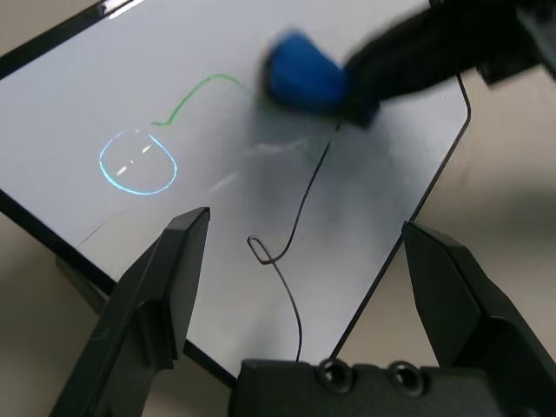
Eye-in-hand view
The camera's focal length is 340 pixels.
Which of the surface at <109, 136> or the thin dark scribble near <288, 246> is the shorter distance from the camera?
The surface at <109, 136>.
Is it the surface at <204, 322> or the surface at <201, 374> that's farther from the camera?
The surface at <201, 374>.
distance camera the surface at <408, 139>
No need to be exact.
About 26 centimeters.
